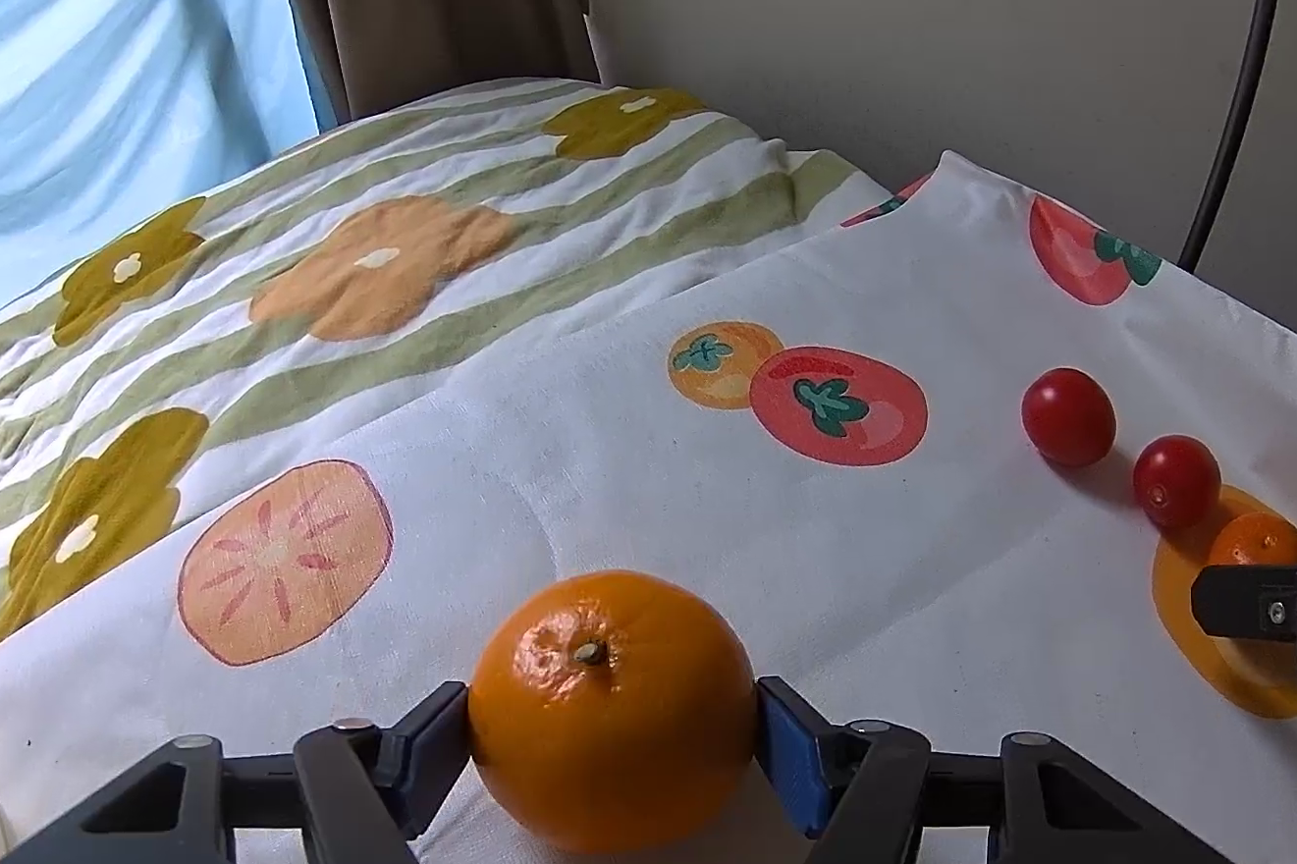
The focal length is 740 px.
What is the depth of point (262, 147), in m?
1.17
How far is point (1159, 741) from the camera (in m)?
0.14
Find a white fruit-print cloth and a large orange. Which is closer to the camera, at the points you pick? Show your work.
White fruit-print cloth: pixel (528, 478), depth ≈ 22.9 cm
Large orange: pixel (612, 714), depth ≈ 12.0 cm
Depths: 12.0 < 22.9
Closer to the camera: large orange
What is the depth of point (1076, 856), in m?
0.06
